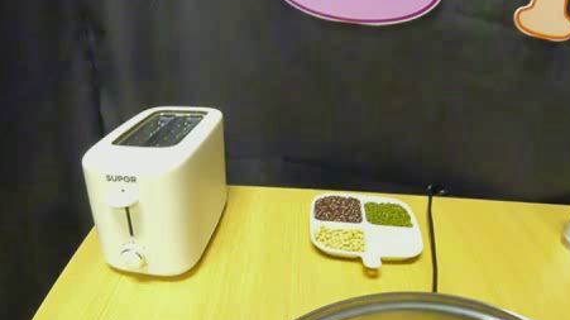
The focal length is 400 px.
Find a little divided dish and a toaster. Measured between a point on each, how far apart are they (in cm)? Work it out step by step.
Little divided dish: pixel (362, 223), depth ≈ 54.5 cm
Toaster: pixel (154, 170), depth ≈ 36.3 cm
Difference across the image ≈ 23.7 cm
Depth difference = 54.5 − 36.3 = 18.2 cm
Total distance = √(difference across the image² + depth difference²) = √(23.7² + 18.2²) = 29.9 cm
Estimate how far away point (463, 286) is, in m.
0.456
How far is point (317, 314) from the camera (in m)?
0.244
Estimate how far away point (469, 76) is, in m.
0.544
